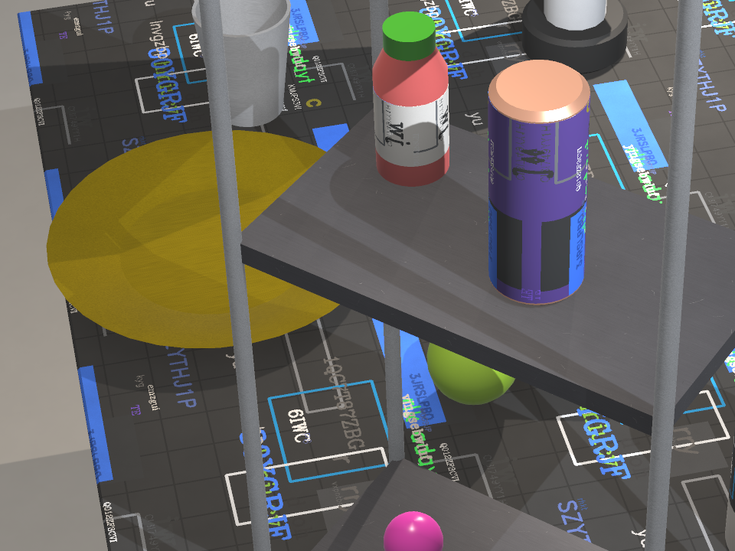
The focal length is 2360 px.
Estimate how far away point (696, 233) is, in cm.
133.9
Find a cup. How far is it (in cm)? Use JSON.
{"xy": [253, 57], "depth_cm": 190.5}
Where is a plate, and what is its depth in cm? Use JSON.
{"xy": [170, 242], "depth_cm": 184.8}
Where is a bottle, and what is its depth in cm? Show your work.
Position in the image: (410, 102)
Edge pixels: (408, 11), (414, 186)
Size in pixels = sqrt((414 - 408)^2 + (186 - 11)^2) = 175 px
Real size: about 10.5 cm
Distance = focal length * real size / size in pixels = 2360 * 10.5 / 175 = 141.6 cm
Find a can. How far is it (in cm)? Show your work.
Position in the image: (537, 180)
Edge pixels: (488, 182), (586, 182)
Size in pixels = 586 - 488 = 98 px
Real size: about 5.2 cm
Distance = focal length * real size / size in pixels = 2360 * 5.2 / 98 = 125.2 cm
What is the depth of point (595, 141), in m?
1.931
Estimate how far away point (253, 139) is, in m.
1.919
